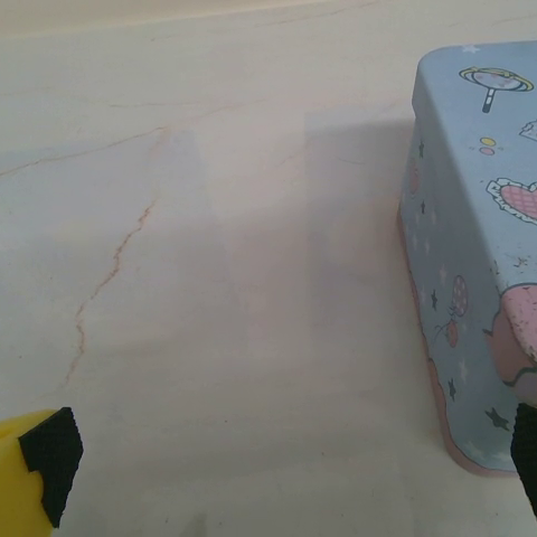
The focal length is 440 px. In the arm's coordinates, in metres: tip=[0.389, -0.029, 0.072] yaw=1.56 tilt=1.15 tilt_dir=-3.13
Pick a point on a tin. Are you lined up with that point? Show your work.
Tin: pixel (531, 224)
Going straight down, the gripper lands at: (302, 497)
Offset right in the picture: about 0.058 m
Offset up in the picture: about 0.042 m
Picture right, in the arm's axes = (cos(yaw), sin(yaw)) = (cos(1.56), sin(1.56)) = (0.011, 1.000)
Picture up, in the arm's axes = (-sin(yaw), cos(yaw)) = (-1.000, 0.011)
Move = offset right * picture right + offset up * picture up = 0.058 * (0.011, 1.000) + 0.042 * (-1.000, 0.011) = (-0.041, 0.058) m
Target = tip + move = (0.389, -0.029) + (-0.041, 0.058) = (0.348, 0.029) m
Length of the move = sqrt((-0.041)^2 + 0.058^2) = 0.071 m
Lined up (within 0.02 m)? 0.071 >= 0.02, so no
